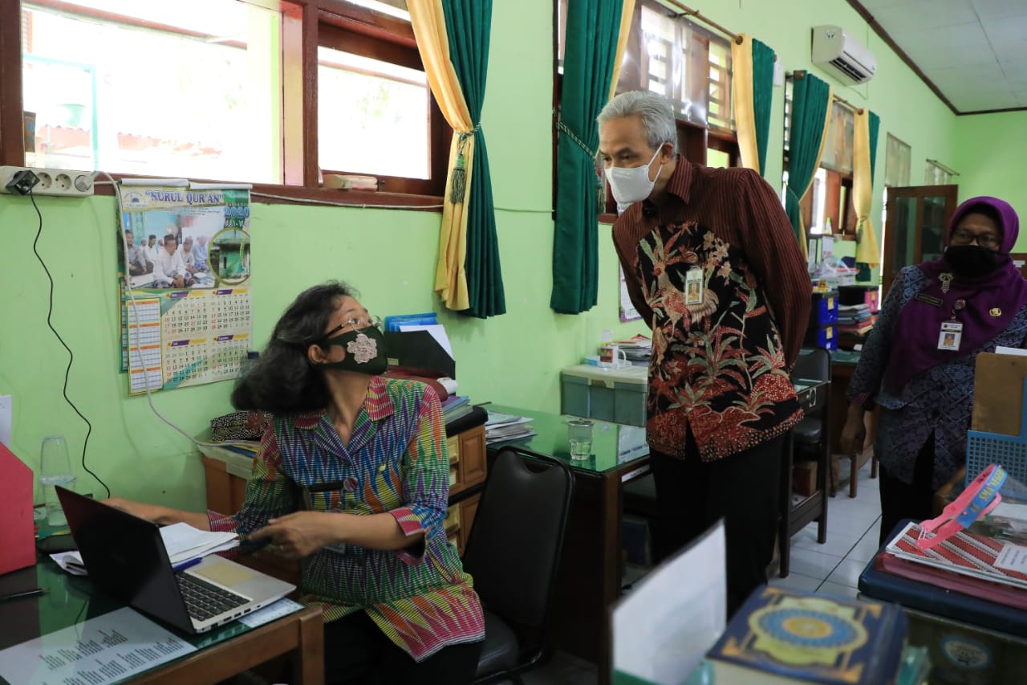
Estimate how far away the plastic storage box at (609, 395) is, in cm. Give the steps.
Opposite edges: (560, 395), (646, 395)
Physical size ≈ 37.5 cm
Size in the image = 646 − 560 = 86 px
Focal length ≈ 760 px
Distance from the camera = focal length × physical size ÷ size in the image = 760 × 37.5 ÷ 86 = 331.4 cm
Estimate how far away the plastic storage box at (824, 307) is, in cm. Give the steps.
Opposite edges: (824, 292), (824, 327)
Physical size ≈ 21.8 cm
Size in the image = 327 − 292 = 35 px
Distance from the camera = focal length × physical size ÷ size in the image = 760 × 21.8 ÷ 35 = 473.4 cm
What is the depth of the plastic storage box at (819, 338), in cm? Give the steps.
Opposite edges: (804, 340), (837, 340)
Physical size ≈ 20.8 cm
Size in the image = 837 − 804 = 33 px
Distance from the camera = focal length × physical size ÷ size in the image = 760 × 20.8 ÷ 33 = 479.0 cm
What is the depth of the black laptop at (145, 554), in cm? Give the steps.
Opposite edges: (55, 491), (289, 593)
Physical size ≈ 41.0 cm
Size in the image = √((289 − 55)² + (593 − 491)²) = 255 px
Distance from the camera = focal length × physical size ÷ size in the image = 760 × 41.0 ÷ 255 = 122.2 cm
